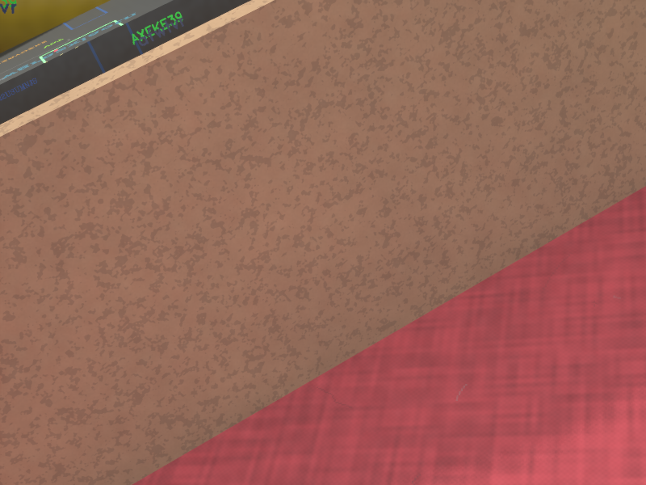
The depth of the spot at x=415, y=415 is 297 millimetres.
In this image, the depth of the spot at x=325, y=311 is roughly 311 millimetres.
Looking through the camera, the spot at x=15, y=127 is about 244 millimetres away.
